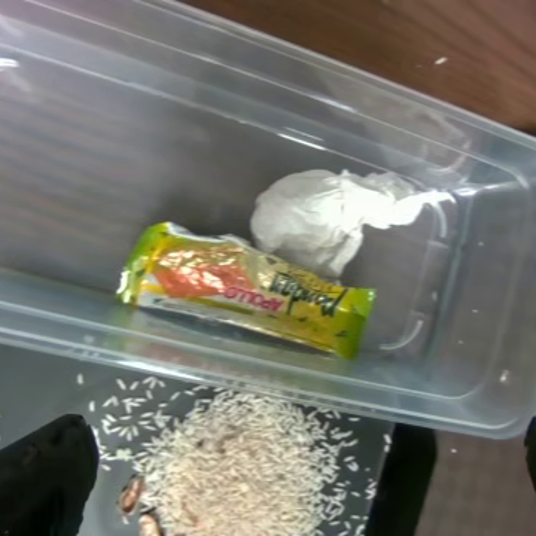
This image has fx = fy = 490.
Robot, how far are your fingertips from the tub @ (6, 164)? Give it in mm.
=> around 244 millimetres
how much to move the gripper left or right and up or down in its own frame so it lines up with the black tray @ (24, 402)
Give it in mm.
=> left 156 millimetres, down 110 millimetres
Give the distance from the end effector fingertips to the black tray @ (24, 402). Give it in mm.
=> around 233 millimetres
